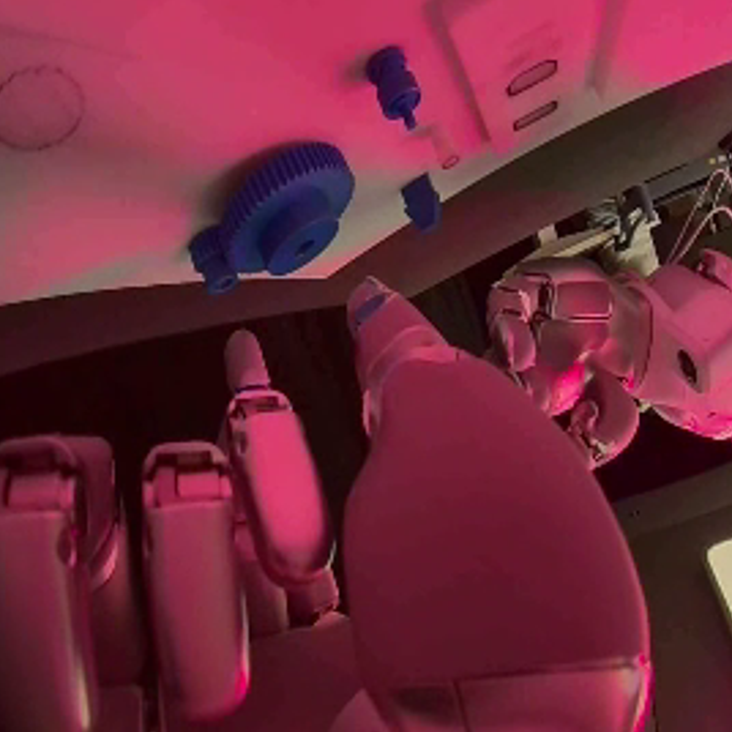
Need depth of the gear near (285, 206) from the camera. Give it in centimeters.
13.8 centimeters
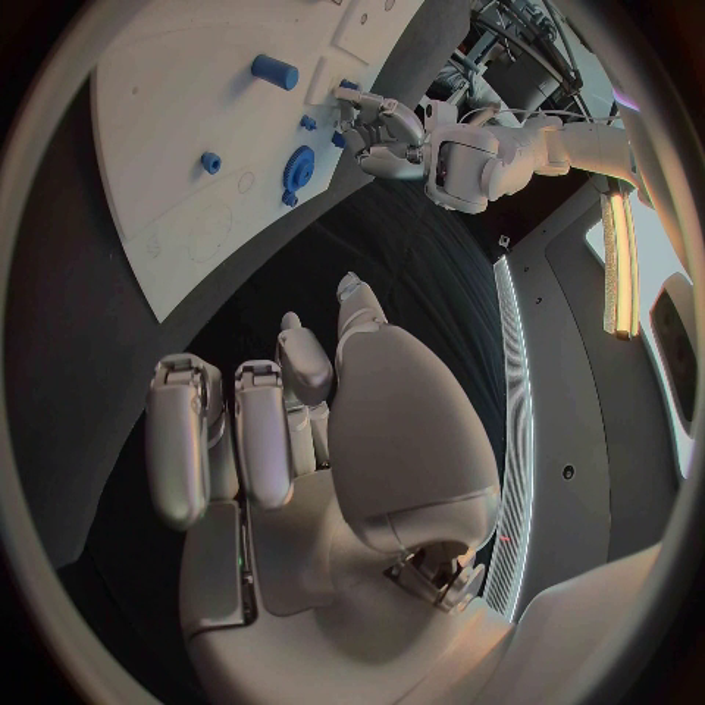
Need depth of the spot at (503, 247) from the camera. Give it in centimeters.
250.8 centimeters
